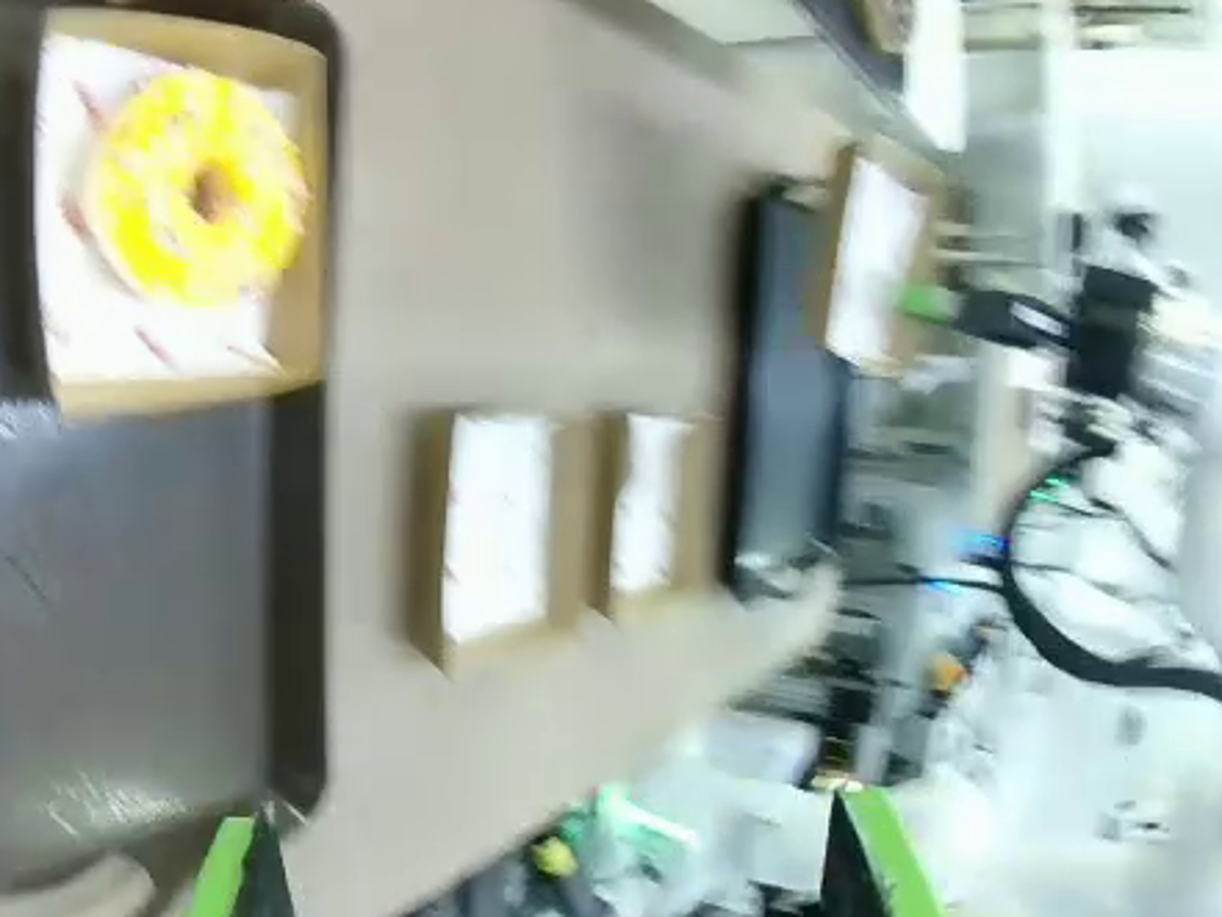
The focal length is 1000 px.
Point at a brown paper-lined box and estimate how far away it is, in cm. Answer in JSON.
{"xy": [447, 436], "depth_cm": 52.5}
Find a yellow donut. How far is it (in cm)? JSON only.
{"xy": [195, 192], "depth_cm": 35.1}
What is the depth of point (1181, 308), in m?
0.560
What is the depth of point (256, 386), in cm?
39.6
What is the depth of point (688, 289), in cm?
76.2
